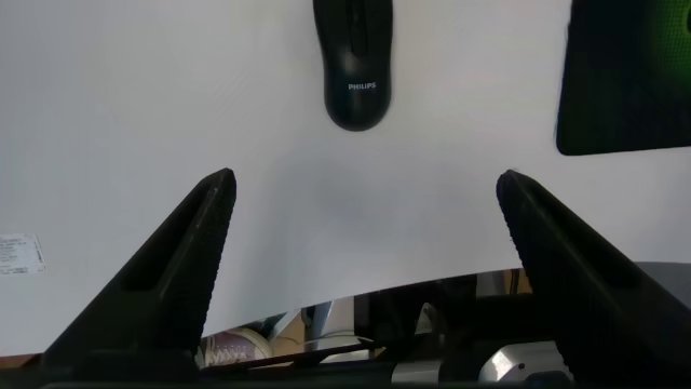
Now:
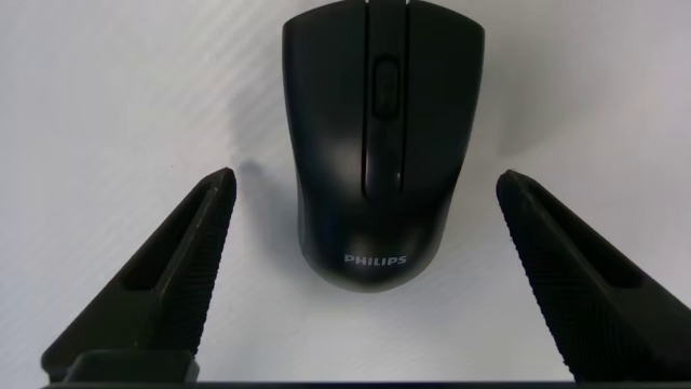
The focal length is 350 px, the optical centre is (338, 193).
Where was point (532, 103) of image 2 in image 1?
[422, 27]
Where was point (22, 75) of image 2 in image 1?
[192, 36]
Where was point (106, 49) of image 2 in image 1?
[232, 20]
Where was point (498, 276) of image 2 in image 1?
[429, 124]
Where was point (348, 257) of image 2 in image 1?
[350, 89]
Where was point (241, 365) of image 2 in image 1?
[295, 206]
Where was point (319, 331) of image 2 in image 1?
[338, 173]
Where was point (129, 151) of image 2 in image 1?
[238, 70]
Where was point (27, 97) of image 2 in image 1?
[193, 47]
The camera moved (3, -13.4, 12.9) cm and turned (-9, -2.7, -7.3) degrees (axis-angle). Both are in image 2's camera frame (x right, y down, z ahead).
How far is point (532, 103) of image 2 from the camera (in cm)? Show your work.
In image 1: (422, 27)
Lens distortion: small
Without the rotation = (422, 27) rotated by (9, 2.7, 7.3) degrees = (475, -34)
Parallax in y = -34 - 103 = -137 px
Pixels from centre = -34 - 193 = -227 px
Depth = (focal length * move down - pixels from centre * move ahead) / parallax = (350 * (-13.4) - (-227) * 12.9) / (-137) = (-4690 - (-2928.3)) / (-137) = -1761.7 / (-137) = 12.9 cm
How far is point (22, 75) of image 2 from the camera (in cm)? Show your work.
In image 1: (192, 36)
Lens distortion: small
Without the rotation = (192, 36) rotated by (9, 2.7, 7.3) degrees = (225, -50)
Parallax in x = 225 - 22 = 203 px
Pixels from centre = 225 - 338 = -113 px
Depth = (focal length * move right - pixels from centre * move ahead) / parallax = (350 * 3 - (-113) * 12.9) / 203 = (1050 - (-1457.7)) / 203 = 2507.7 / 203 = 12.4 cm
